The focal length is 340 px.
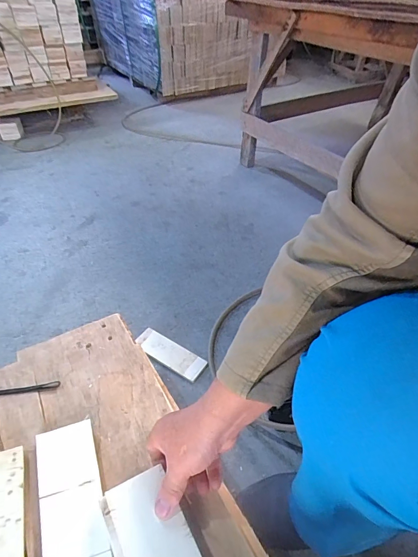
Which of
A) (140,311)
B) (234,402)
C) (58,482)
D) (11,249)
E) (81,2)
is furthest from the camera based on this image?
(81,2)

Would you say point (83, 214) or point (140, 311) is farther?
point (83, 214)

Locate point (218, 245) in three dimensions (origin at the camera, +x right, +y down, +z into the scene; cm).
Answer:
(3.0, -10.9, 113.8)

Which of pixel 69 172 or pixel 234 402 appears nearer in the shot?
pixel 234 402

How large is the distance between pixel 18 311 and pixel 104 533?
660 millimetres

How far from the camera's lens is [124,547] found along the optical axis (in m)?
0.359

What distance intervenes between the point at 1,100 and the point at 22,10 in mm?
389

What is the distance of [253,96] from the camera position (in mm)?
1325

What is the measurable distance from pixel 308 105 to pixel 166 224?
951 mm

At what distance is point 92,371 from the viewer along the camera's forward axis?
0.563 meters

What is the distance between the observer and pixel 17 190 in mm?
1358

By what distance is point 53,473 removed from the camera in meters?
0.437

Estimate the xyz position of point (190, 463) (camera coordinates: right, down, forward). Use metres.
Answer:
(-0.020, 0.201, 0.371)

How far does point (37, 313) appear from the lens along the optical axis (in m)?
0.893

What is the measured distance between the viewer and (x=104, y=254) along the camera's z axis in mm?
1083

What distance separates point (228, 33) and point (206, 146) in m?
0.964

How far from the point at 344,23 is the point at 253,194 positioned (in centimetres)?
62.0

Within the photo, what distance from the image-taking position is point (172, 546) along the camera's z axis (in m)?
0.361

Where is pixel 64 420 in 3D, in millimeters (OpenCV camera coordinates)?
(-214, 210, 506)

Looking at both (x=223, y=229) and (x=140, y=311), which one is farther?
(x=223, y=229)

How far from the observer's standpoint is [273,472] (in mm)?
623

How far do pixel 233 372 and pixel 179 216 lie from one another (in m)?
0.968

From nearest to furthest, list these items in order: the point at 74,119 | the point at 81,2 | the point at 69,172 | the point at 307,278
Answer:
the point at 307,278
the point at 69,172
the point at 74,119
the point at 81,2
